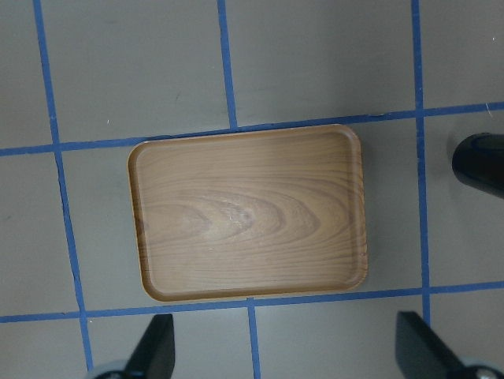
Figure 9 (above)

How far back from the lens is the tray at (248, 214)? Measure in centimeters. 49.8 cm.
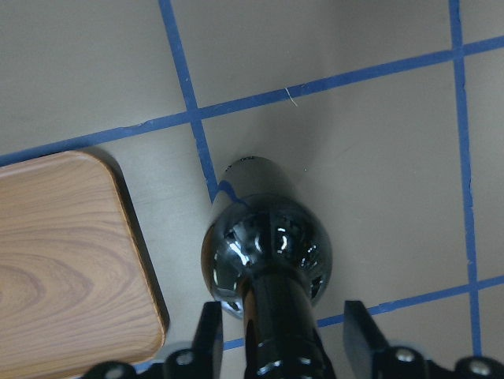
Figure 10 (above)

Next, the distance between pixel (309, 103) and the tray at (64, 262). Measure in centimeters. 27.7 cm.
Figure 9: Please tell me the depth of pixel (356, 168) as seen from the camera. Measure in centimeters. 48.3 cm.
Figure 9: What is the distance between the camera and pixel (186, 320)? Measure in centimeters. 52.2 cm.
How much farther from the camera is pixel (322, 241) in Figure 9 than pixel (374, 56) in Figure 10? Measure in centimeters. 17.6 cm.
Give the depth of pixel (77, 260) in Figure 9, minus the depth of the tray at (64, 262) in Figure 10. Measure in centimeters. 16.4 cm.
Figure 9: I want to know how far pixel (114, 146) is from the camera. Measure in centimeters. 49.5 cm.
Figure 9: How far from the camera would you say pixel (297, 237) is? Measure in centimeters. 49.9 cm.
